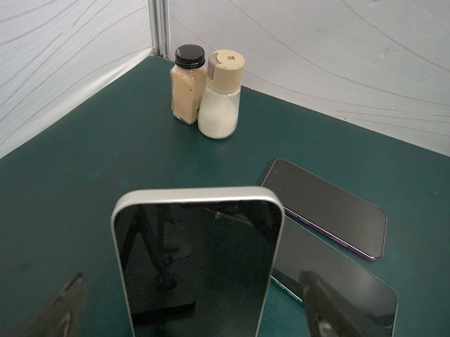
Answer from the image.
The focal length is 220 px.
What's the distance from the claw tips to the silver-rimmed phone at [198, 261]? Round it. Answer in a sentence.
The silver-rimmed phone at [198, 261] lies roughly 1 centimetre from the fingertips.
